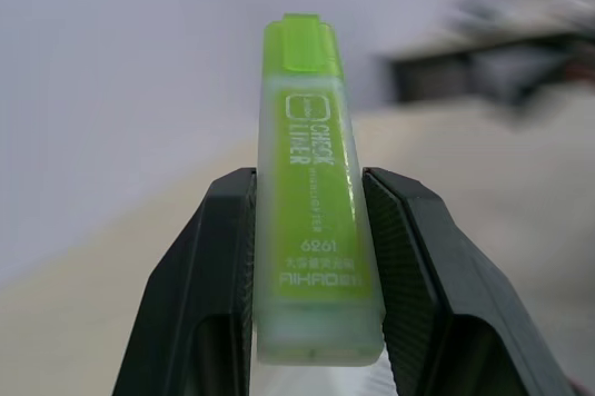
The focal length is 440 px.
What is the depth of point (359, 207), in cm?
8.6
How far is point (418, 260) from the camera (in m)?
0.064
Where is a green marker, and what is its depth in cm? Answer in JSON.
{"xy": [319, 309], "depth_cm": 7.4}
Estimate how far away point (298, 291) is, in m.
0.076
